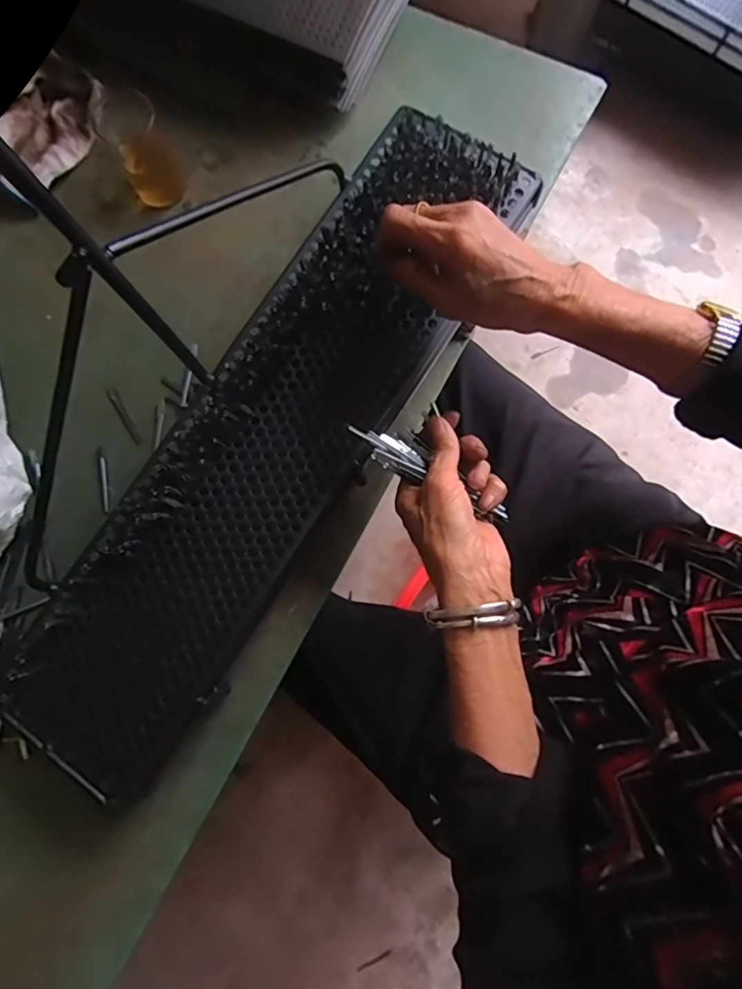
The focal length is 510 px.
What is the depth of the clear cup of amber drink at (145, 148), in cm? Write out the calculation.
Opposite edges: (109, 88), (166, 208)
Real size ≈ 13.2 cm
Size in pixels = √((166 - 109)² + (208 - 88)²) = 133 px
Depth = focal length × real size / size in pixels = 510 × 13.2 / 133 = 50.6 cm
